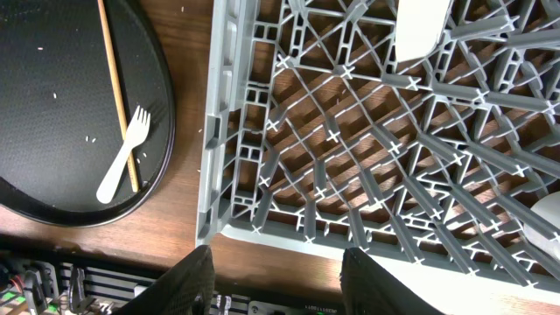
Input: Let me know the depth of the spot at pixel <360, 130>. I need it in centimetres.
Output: 33.3
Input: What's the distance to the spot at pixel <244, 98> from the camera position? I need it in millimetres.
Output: 320
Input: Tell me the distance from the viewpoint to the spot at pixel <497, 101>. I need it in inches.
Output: 10.8
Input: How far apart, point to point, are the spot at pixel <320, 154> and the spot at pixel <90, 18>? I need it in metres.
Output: 0.314
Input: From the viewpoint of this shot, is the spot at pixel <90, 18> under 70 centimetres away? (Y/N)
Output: Y
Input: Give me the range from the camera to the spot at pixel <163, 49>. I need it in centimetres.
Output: 33.1
